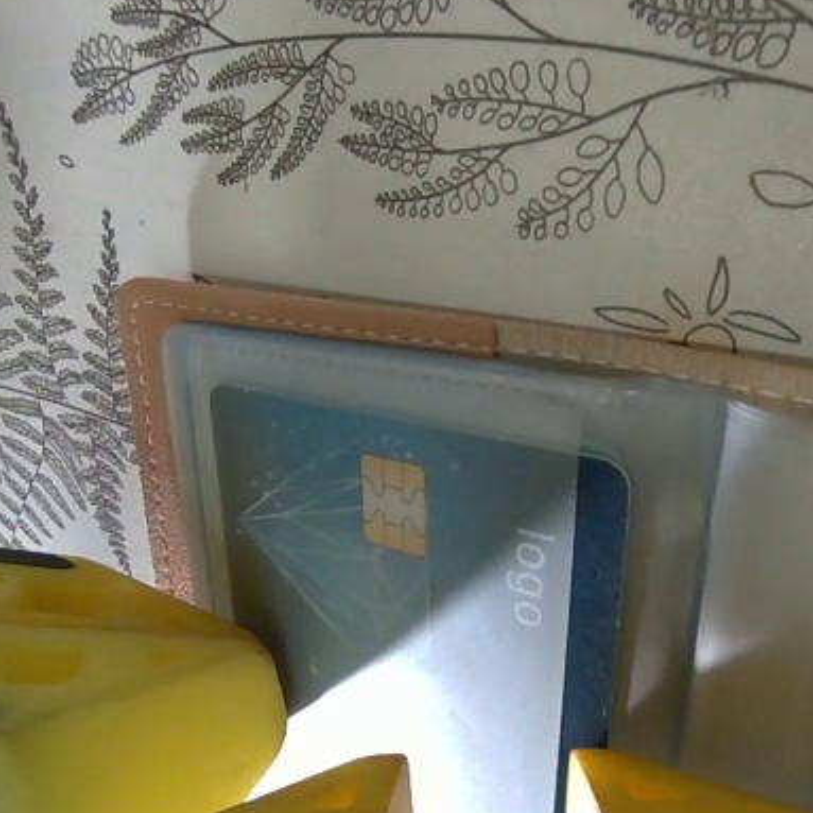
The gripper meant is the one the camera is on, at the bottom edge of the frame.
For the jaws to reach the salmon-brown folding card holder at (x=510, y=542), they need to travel 0 inches to the right, 1 inch up and 0 inches forward.
